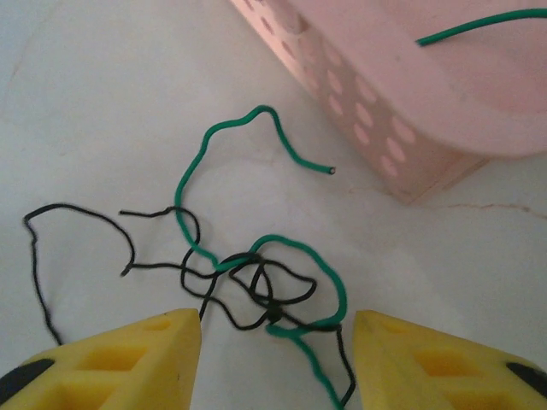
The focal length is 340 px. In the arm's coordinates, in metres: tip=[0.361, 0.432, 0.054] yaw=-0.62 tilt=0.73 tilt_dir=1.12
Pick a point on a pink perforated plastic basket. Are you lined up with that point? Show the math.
Pink perforated plastic basket: pixel (428, 113)
Going straight down, the gripper lands at: (289, 316)
Gap right in the picture ≈ 0.031 m
Gap up in the picture ≈ 0.037 m
Picture right, in the arm's axes = (cos(yaw), sin(yaw)) = (cos(-0.62), sin(-0.62)) = (0.814, -0.581)
Picture up, in the arm's axes = (-sin(yaw), cos(yaw)) = (0.581, 0.814)
Move = gap right × picture right + gap up × picture up = 0.031 × (0.814, -0.581) + 0.037 × (0.581, 0.814) = (0.047, 0.012) m
New position = tip + move = (0.361, 0.432) + (0.047, 0.012) = (0.408, 0.444) m
Length of the move = √(0.047² + 0.012²) = 0.049 m
Lined up (within 0.02 m)? 0.049 ≥ 0.02, so no
